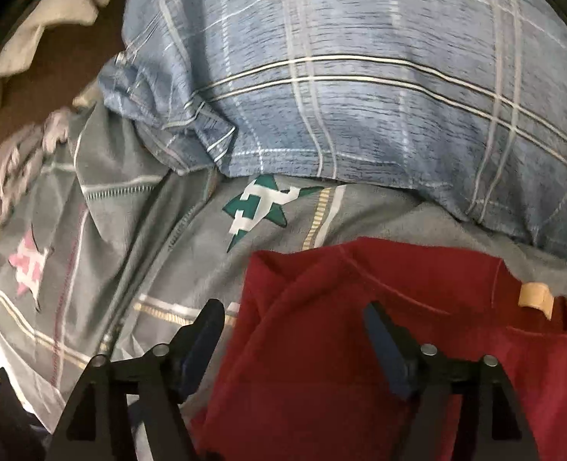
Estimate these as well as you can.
What depth does the camera see pixel (457, 253) at? No need to be exact. Tell me briefly.
Answer:
Somewhere near 13 centimeters.
When you look at this photo, can you tell me which of the two, pixel (265, 411) or pixel (401, 368), is positioned farther away from the camera that took it? Tell me briefly.
Answer:
Pixel (265, 411) is farther.
How much farther from the viewer is pixel (100, 277) than pixel (300, 57)? No need to be exact. Tell me briefly.
Answer:
4 centimeters behind.
If I'm looking through this camera, how far away is pixel (302, 359)? No need to be exact. Tell me briefly.
Answer:
It's 11 centimeters away.
Is distance camera to pixel (212, 259) smaller than 50 centimeters? (yes/no)
Answer:
yes
